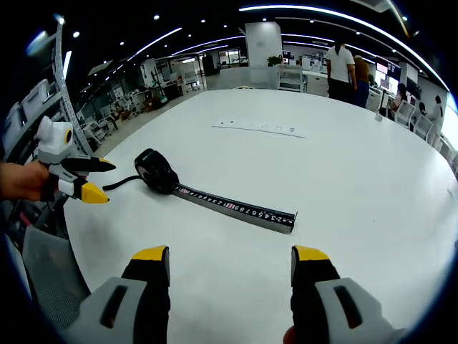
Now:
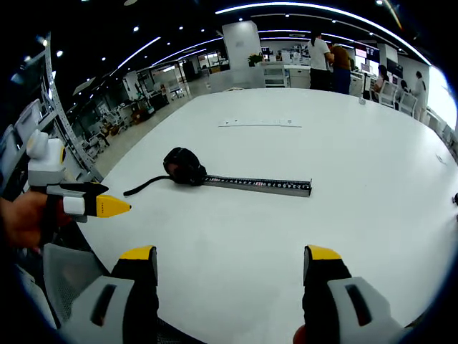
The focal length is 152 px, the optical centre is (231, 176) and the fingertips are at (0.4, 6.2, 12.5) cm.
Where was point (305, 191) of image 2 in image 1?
[286, 227]
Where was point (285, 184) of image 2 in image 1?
[262, 213]
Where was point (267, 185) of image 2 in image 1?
[239, 209]
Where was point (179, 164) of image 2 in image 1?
[147, 168]
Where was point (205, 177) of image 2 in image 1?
[176, 185]
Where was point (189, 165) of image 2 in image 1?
[156, 171]
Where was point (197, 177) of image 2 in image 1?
[166, 184]
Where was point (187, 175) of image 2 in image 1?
[154, 181]
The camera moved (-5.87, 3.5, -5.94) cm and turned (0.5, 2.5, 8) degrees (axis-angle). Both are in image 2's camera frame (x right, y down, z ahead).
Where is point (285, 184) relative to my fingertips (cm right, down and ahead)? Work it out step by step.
Match in image 1: (262, 213)
Lens distortion: small
Without the rotation = (262, 213) rotated by (-0.5, -2.5, -8) degrees = (260, 210)
Disparity in y = 210 - 184 = 26 px
Pixels from centre = 210 - 176 = 34 px
Depth = (focal length * move down - pixels from centre * move ahead) / disparity = (152 * 3.5 - 34 * (-5.94)) / 26 = (532 - (-201.96)) / 26 = 733.96 / 26 = 28.2 cm
Right of the camera ~ 10.4 cm
Down from the camera ~ 1.5 cm
Offset = (right, down, depth) - fingertips = (10.4, 1.5, 28.2) - (0.4, 6.2, 12.5) = (10.0, -4.7, 15.7) cm
Between the fingers? no
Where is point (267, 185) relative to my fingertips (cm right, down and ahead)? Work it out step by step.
Match in image 1: (239, 209)
Lens distortion: small
Without the rotation = (239, 209) rotated by (-0.5, -2.5, -8) degrees = (237, 209)
Disparity in x = 237 - 267 = -30 px
Pixels from centre = 237 - 231 = 6 px
Depth = (focal length * move right - pixels from centre * move ahead) / disparity = (152 * (-5.87) - 6 * (-5.94)) / (-30) = (-892.24 - (-35.64)) / (-30) = -856.6 / (-30) = 28.6 cm
Right of the camera = (x - centre x) * depth / focal length = (267 - 231) * 28.6 / 152 = 6.8 cm
Down from the camera = (y - centre y) * depth / focal length = (185 - 176) * 28.6 / 152 = 1.7 cm
Offset = (right, down, depth) - fingertips = (6.8, 1.7, 28.6) - (0.4, 6.2, 12.5) = (6.4, -4.5, 16.1) cm
Between the fingers? no
